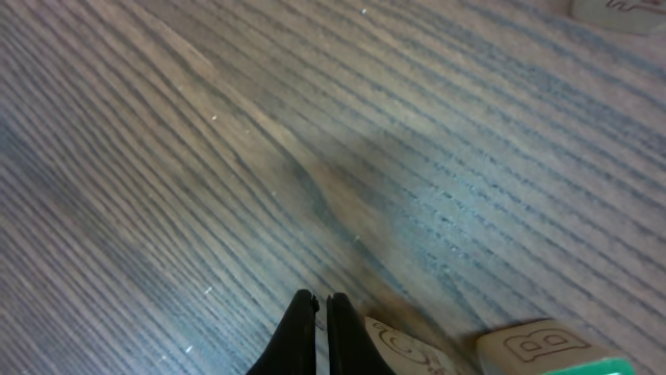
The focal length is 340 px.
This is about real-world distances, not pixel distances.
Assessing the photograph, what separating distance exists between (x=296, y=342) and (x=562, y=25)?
5.54 inches

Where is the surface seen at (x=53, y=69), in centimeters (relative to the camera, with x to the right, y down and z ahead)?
(-11.4, -4.8, 13.8)

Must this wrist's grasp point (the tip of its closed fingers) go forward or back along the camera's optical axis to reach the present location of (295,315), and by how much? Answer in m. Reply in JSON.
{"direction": "back", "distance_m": 0.018}

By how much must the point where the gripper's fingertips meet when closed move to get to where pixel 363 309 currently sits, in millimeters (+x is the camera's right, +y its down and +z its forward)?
(12, 9, 26)

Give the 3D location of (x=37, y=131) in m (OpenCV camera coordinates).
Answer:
(-0.119, -0.022, 0.136)

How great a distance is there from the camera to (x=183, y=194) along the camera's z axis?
0.424 feet

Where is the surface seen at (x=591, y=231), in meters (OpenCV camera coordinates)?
(0.091, 0.016, 0.116)

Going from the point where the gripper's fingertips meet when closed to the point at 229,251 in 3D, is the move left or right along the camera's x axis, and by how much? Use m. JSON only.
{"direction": "left", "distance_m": 0.037}

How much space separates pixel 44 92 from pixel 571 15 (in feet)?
0.683

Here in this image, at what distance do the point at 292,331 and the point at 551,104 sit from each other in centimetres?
11.8

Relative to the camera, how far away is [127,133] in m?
0.133

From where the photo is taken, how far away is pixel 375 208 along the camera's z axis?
123 mm

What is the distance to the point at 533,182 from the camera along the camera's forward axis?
119mm

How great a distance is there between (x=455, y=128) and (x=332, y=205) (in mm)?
53

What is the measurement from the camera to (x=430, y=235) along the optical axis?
12.1cm

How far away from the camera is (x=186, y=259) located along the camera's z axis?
127 mm

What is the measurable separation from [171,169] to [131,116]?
1.09 inches

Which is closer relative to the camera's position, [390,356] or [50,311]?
[390,356]

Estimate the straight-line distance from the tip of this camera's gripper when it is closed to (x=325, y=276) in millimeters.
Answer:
28

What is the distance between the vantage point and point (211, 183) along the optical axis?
0.129m

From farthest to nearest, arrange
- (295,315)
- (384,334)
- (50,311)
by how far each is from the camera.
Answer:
(50,311)
(384,334)
(295,315)

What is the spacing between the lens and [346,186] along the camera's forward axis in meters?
0.124

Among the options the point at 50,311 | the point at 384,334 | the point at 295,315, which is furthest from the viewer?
the point at 50,311

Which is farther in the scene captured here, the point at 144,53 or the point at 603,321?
the point at 144,53

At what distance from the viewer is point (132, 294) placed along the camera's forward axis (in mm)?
128

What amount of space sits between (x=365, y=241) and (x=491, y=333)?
0.053m

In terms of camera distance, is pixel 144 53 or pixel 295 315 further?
pixel 144 53
